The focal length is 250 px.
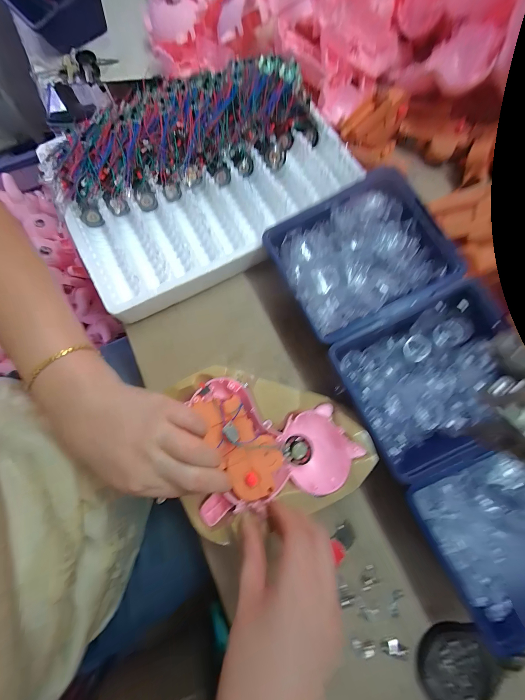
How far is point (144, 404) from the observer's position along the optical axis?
0.658 feet

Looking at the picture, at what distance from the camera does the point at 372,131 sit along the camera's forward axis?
32.4 centimetres

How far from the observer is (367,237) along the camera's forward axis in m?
0.282

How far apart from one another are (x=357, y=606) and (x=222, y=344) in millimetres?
308

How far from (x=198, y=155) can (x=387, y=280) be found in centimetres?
26.9

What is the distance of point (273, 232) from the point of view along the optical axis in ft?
0.927

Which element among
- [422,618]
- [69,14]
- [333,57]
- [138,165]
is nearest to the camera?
[422,618]

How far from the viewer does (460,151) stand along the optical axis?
33.7cm

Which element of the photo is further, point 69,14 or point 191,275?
point 69,14

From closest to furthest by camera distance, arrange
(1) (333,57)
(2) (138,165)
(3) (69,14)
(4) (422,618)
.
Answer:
(4) (422,618), (2) (138,165), (1) (333,57), (3) (69,14)

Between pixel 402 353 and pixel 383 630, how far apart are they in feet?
0.905

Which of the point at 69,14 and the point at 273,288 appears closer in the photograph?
the point at 273,288

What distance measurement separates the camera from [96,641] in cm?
28.3

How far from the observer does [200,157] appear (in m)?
0.311

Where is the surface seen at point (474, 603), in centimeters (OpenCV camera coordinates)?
(18.2, 21.8, 21.8)

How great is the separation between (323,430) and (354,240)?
211 millimetres

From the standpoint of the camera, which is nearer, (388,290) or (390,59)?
(388,290)

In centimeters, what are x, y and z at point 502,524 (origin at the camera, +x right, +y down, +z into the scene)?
(22.1, 16.1, 23.4)

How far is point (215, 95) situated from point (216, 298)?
0.235 m

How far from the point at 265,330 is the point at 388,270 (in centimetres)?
15.2

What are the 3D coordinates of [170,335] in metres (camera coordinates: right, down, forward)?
(-0.113, -0.017, 0.312)

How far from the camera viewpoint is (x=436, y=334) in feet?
0.866

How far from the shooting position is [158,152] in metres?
0.308
